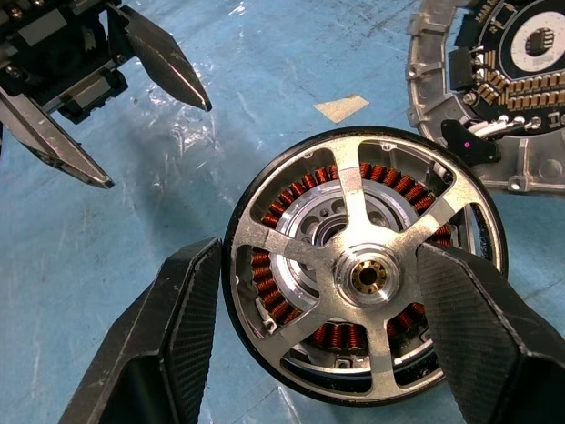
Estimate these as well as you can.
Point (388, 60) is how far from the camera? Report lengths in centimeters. 23.4
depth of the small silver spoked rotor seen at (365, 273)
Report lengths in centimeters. 10.0
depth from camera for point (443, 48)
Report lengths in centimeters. 12.6
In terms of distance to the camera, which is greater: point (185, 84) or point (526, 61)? point (185, 84)
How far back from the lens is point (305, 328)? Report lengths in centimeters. 10.3
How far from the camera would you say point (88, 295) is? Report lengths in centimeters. 21.5
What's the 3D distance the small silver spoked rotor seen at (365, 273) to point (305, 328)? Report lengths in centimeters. 2.4
